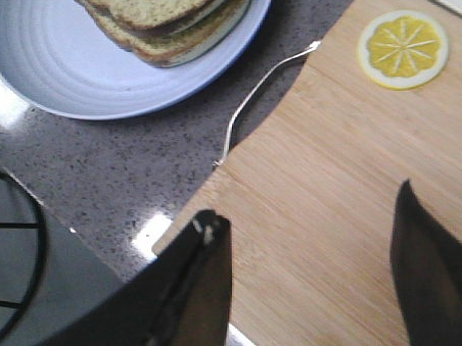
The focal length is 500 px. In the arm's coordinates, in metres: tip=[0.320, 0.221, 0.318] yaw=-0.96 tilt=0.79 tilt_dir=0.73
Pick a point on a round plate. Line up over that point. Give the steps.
Round plate: pixel (46, 46)
Going straight down, the gripper lands at: (352, 297)
Error right in the image: about -0.222 m
Error up in the image: about 0.186 m
Image right, in the arm's axes = (cos(yaw), sin(yaw)) = (cos(-0.96), sin(-0.96)) = (0.574, -0.819)
Image up, in the arm's axes = (-sin(yaw), cos(yaw)) = (0.819, 0.574)
Move = error right * image right + error up * image up = -0.222 * (0.574, -0.819) + 0.186 * (0.819, 0.574) = (0.025, 0.289) m
New position = tip + move = (0.320, 0.221) + (0.025, 0.289) = (0.345, 0.510) m
Length of the move = sqrt(0.025^2 + 0.289^2) = 0.290 m
Already lined up (within 0.02 m)? 0.290 >= 0.02, so no
